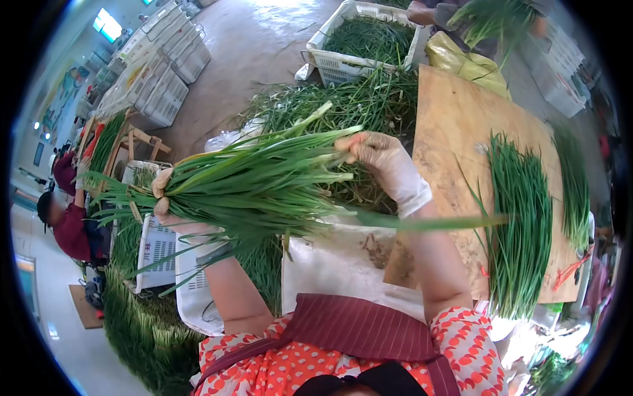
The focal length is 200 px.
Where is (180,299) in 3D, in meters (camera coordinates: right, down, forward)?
(-0.527, 0.391, 0.561)

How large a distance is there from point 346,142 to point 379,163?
0.049m

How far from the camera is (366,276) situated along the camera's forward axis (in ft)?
1.233

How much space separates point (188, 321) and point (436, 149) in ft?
3.168

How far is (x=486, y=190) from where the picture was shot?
338 millimetres

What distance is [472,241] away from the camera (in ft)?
1.074

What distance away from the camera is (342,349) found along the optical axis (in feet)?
0.625

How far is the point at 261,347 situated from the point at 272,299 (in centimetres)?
57.3

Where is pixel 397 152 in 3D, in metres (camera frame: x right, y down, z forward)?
(0.101, -0.057, 0.243)

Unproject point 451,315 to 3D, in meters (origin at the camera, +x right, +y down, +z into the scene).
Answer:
(0.177, 0.158, 0.193)

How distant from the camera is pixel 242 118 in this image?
1120 mm

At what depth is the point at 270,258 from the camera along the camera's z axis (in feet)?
2.297

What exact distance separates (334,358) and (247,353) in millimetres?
105

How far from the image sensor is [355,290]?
325 millimetres

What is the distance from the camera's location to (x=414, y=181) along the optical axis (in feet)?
0.801

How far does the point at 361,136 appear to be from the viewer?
0.830 ft
